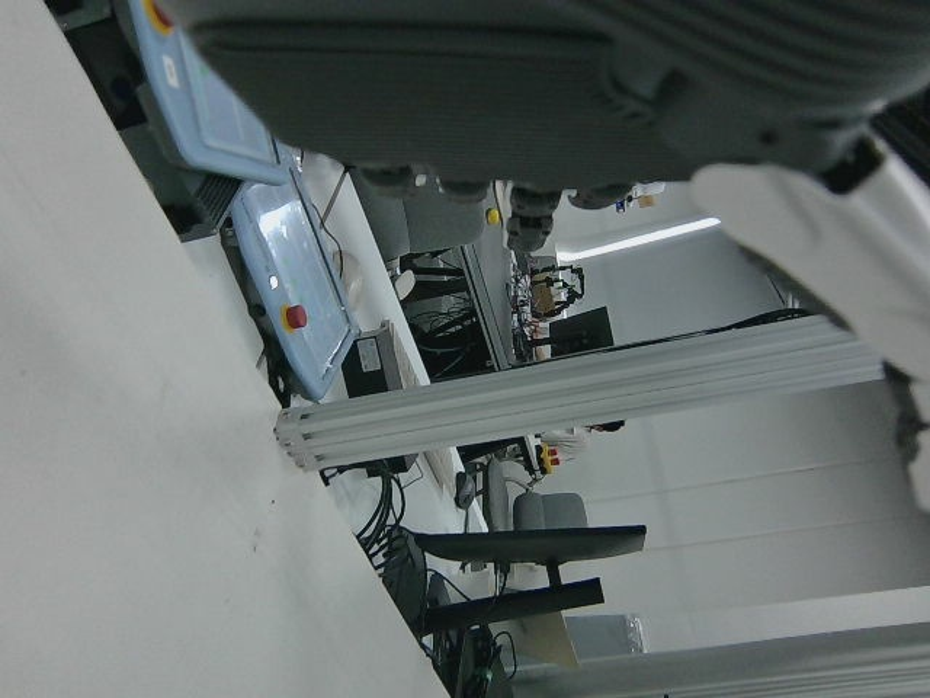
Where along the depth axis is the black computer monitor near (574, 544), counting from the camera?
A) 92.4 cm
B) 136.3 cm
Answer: A
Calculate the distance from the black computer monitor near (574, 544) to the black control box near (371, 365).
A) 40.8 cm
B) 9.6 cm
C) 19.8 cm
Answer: A
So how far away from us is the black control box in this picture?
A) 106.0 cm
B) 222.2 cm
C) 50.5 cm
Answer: A
